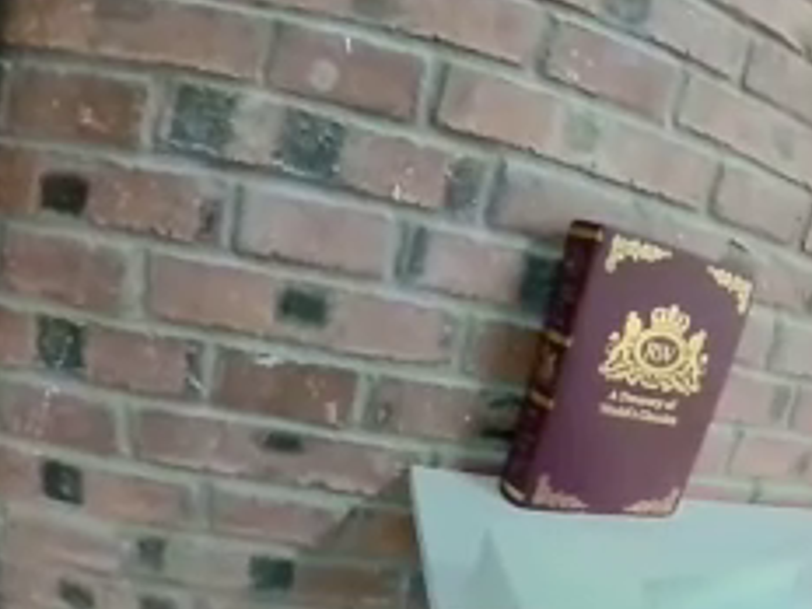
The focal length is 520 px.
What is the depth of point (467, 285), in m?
0.392
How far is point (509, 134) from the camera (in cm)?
36.8
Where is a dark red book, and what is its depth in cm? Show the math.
Pixel: (642, 323)
Endpoints: (593, 510), (665, 246)
Apparent size = √((665 - 593)² + (510 - 246)²) = 274 px
True size ≈ 21.2 cm
Distance from the camera = focal length · true size / apparent size = 520 · 21.2 / 274 = 40.2 cm
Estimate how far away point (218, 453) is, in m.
0.387
